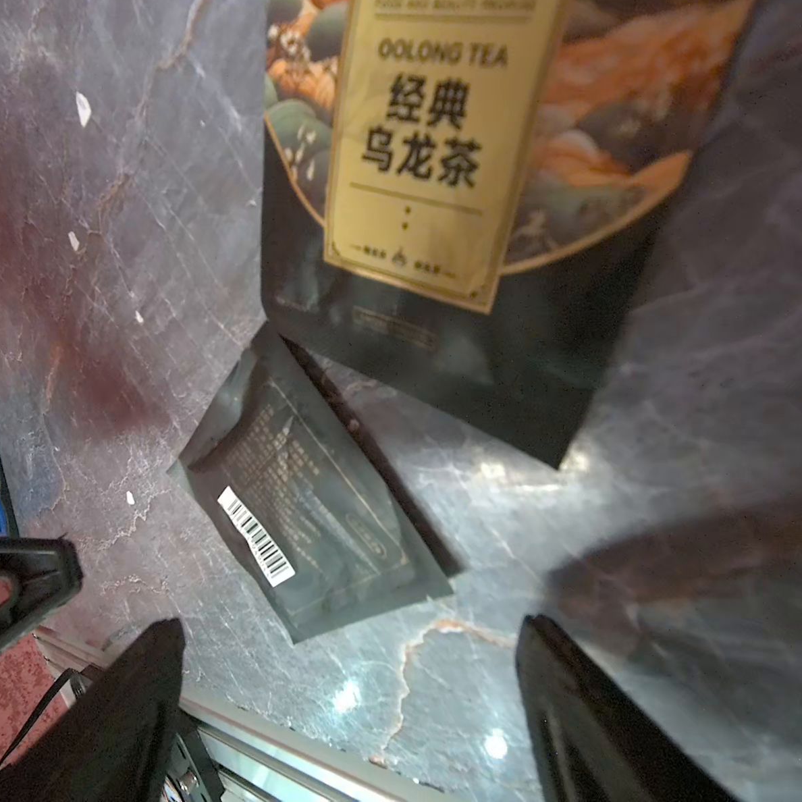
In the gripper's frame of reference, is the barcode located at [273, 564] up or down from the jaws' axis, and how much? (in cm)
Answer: down by 3.5
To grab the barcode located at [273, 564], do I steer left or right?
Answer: left
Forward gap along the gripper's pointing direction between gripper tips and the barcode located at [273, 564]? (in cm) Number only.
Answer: 5.4
